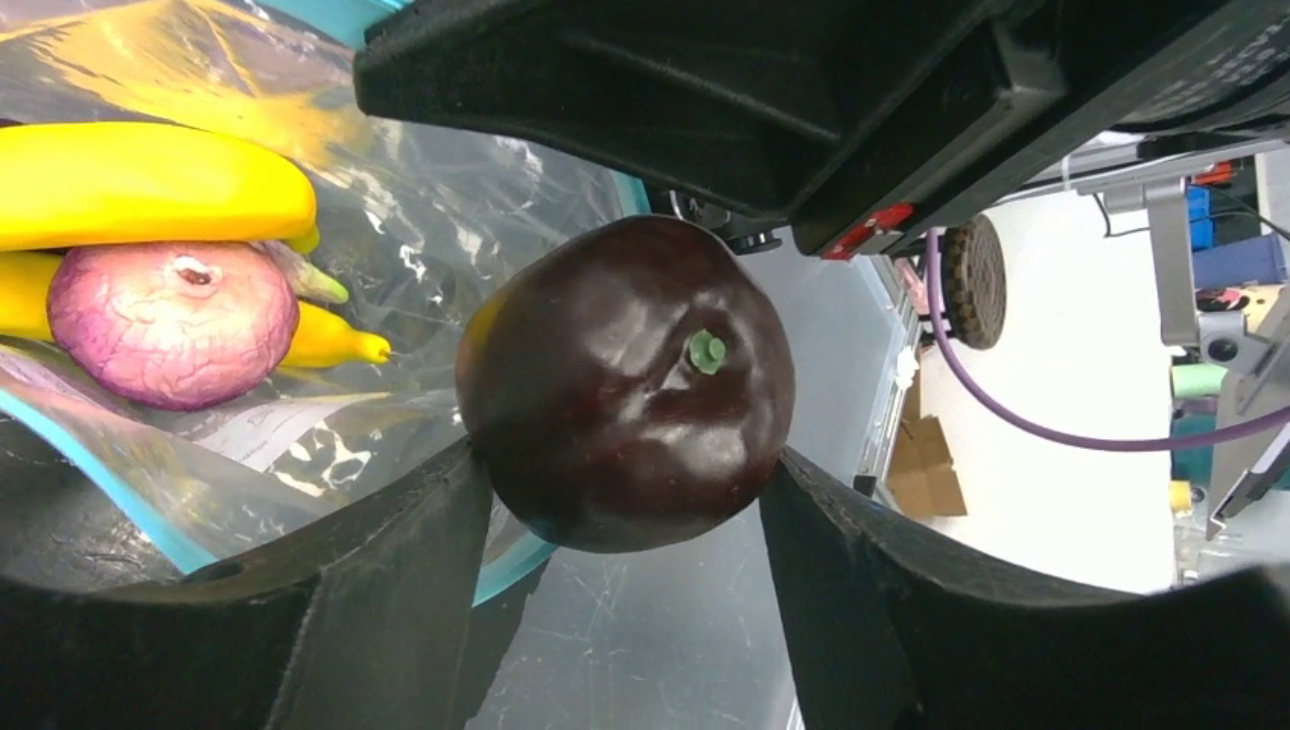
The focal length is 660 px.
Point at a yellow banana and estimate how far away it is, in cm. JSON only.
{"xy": [110, 181], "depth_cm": 20.8}
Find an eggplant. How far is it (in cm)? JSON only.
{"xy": [629, 387], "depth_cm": 11.0}
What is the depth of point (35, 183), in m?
0.20
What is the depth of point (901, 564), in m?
0.08
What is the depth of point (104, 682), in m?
0.05
